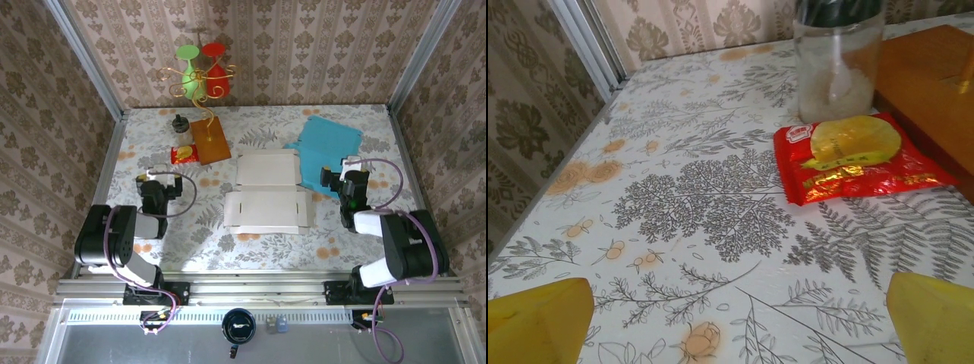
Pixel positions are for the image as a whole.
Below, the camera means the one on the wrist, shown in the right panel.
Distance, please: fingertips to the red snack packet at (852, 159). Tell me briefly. 13.8 cm from the fingertips.
